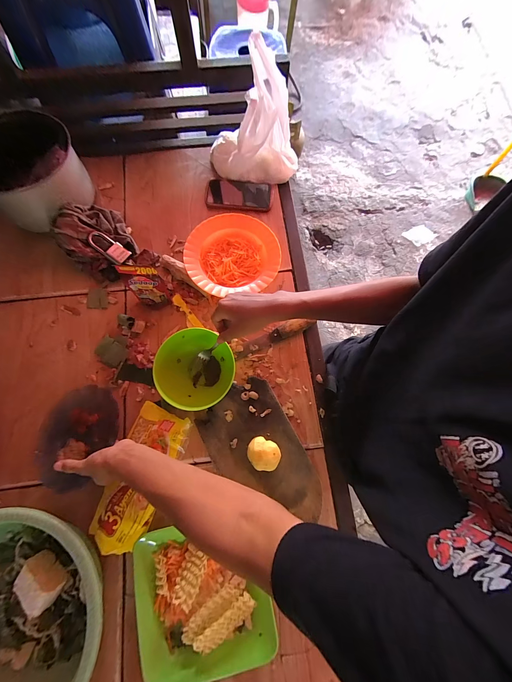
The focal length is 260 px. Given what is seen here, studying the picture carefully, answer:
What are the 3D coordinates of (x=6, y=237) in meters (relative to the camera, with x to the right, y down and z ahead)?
(-0.613, -0.255, 0.630)

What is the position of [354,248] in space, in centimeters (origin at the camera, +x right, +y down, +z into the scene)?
(65.4, -61.4, 169.8)

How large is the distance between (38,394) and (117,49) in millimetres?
864

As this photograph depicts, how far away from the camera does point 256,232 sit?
62.5 cm

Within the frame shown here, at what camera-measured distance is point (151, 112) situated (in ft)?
2.08

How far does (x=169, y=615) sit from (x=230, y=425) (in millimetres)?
322

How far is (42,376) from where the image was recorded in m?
0.56

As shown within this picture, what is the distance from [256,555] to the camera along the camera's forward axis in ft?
0.71

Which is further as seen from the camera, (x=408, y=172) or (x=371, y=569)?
(x=408, y=172)

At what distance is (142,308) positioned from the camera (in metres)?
0.60

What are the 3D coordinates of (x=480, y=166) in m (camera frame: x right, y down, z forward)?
(1.717, -1.341, 1.966)

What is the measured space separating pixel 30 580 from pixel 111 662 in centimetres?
20.3

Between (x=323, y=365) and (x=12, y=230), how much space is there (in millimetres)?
818

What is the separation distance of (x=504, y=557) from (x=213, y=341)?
0.46 m

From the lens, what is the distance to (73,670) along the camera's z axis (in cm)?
42.4

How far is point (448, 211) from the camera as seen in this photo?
1.79 metres

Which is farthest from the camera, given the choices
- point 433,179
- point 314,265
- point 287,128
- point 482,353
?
point 433,179

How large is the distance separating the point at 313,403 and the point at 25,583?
22.44 inches

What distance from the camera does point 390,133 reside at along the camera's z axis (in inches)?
78.60

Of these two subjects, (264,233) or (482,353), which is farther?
(264,233)

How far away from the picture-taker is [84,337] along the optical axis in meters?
0.58

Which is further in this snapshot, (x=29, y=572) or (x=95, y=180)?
(x=95, y=180)

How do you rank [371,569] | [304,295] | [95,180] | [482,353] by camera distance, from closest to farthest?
[371,569] < [482,353] < [304,295] < [95,180]
